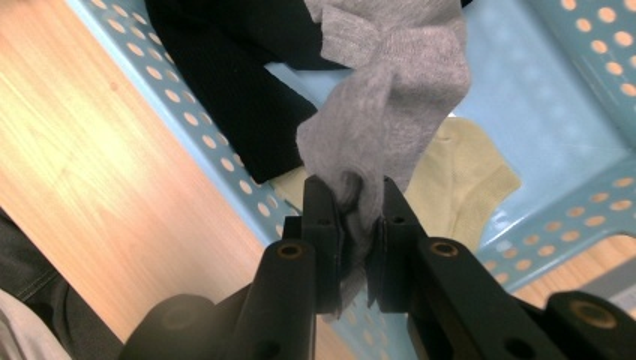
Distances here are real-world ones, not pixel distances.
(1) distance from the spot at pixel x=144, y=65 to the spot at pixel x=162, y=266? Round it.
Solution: Just about 7 inches.
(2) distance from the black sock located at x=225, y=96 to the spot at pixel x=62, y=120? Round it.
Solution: Just about 6 inches.
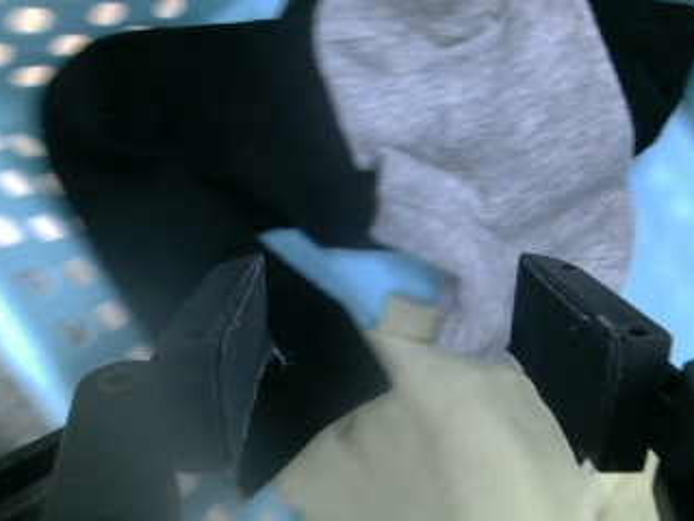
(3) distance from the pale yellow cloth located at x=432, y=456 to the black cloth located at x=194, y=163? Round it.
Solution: Just about 5 inches.
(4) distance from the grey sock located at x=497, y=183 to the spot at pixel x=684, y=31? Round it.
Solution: Just about 3 inches.
